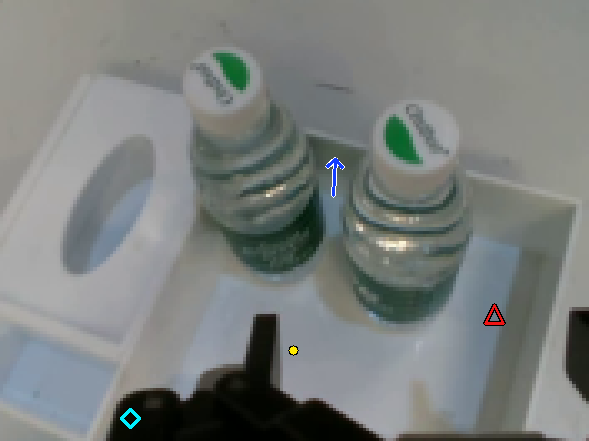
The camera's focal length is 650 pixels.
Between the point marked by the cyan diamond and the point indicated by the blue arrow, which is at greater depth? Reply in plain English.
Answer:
Between the point marked by the cyan diamond and the point indicated by the blue arrow, the more distant from the lens is the point indicated by the blue arrow.
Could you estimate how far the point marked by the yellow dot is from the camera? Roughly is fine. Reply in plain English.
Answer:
Seen from the camera, the point marked by the yellow dot lies at a depth of 16 inches.
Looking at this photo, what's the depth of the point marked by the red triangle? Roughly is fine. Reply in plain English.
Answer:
The point marked by the red triangle appears at a camera distance of 15 inches.
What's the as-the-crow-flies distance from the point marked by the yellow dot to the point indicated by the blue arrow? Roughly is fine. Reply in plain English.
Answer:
The distance from the point marked by the yellow dot to the point indicated by the blue arrow is 5 inches.
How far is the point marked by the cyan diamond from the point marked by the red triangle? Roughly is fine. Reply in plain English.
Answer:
The point marked by the red triangle lies at a distance from the point marked by the cyan diamond of about 12 inches.
